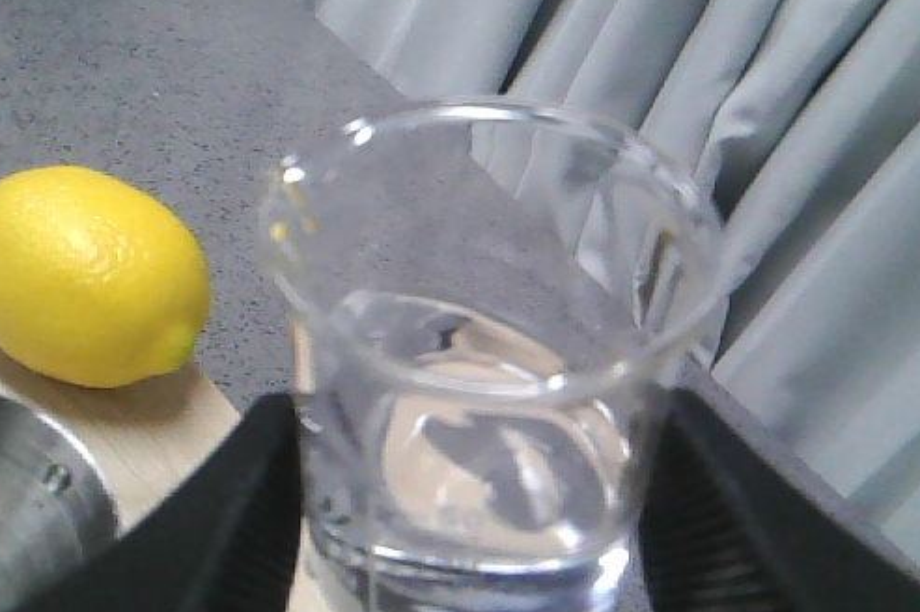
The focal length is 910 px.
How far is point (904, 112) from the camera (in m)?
0.495
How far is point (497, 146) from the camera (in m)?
0.118
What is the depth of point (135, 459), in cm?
29.4
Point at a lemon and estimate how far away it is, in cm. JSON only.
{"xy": [81, 271], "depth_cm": 27.2}
